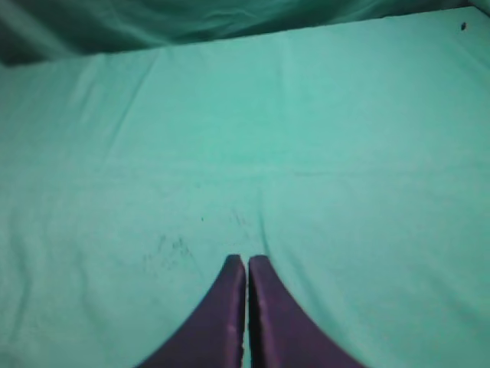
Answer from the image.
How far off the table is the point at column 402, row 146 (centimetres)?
~0.0 cm
